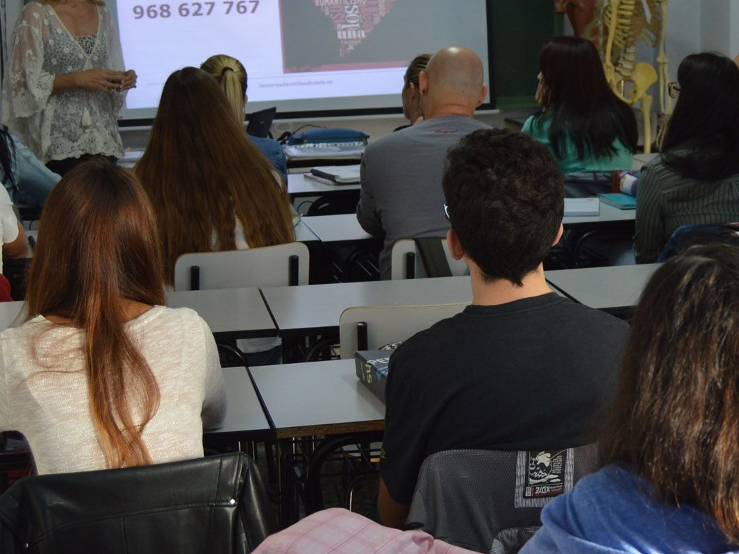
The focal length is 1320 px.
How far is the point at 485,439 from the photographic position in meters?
2.06

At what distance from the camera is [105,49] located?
18.4 feet

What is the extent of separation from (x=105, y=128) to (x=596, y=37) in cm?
289

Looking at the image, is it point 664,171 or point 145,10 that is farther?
point 145,10

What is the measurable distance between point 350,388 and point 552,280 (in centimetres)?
114

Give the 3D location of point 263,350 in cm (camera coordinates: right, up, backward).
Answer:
(-32, -22, -404)

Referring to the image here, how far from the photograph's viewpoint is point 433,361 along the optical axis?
83.0 inches

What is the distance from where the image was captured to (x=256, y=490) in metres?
2.02

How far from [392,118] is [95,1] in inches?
94.9

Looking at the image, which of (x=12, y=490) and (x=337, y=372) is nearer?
(x=12, y=490)

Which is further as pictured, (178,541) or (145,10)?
(145,10)

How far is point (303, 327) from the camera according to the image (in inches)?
129

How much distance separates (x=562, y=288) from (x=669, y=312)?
2473 mm

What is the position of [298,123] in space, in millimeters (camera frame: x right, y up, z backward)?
(-389, 849, -7358)

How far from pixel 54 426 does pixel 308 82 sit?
5.41m

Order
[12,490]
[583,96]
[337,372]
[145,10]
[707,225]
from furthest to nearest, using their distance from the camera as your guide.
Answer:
[145,10], [583,96], [707,225], [337,372], [12,490]

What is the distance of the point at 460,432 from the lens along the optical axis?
208 centimetres

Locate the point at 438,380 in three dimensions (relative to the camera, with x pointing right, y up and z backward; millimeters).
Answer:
(110, -165, -2094)

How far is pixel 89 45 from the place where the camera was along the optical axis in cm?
555

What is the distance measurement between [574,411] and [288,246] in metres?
1.97

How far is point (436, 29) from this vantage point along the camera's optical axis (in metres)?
7.54

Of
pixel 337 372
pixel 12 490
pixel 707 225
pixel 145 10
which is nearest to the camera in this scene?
pixel 12 490

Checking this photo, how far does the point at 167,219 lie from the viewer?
3924 millimetres
